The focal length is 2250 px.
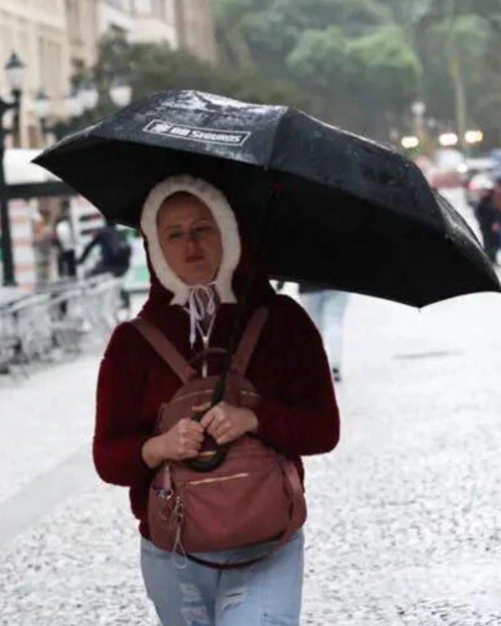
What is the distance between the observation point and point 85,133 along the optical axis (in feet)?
15.6

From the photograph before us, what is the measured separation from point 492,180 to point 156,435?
6066cm

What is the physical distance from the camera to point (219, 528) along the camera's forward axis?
4450 millimetres

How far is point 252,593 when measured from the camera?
14.9ft

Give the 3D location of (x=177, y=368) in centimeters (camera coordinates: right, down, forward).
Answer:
(-15, 11, 458)

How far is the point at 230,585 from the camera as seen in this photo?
14.9 feet

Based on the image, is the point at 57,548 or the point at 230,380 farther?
the point at 57,548

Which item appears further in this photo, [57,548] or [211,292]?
[57,548]

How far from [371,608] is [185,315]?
3.59 meters

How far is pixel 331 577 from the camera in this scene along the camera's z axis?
8778 mm

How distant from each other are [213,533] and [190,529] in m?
0.05

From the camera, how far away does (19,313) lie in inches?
952

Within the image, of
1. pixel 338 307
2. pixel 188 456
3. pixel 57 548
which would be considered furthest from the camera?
pixel 338 307

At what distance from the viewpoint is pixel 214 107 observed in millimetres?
4661

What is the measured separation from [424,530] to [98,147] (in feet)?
17.3

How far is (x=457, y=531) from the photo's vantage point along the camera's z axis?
974 centimetres

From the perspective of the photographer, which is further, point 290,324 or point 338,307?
point 338,307

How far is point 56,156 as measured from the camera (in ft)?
16.2

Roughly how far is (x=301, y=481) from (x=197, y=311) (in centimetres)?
42

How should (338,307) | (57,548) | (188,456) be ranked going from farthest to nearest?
1. (338,307)
2. (57,548)
3. (188,456)

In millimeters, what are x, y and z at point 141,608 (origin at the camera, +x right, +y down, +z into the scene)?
(-402, 1088, 8336)

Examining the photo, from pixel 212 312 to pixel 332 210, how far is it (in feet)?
1.26

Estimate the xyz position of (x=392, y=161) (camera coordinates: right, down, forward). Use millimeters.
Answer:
(295, -314, 4674)
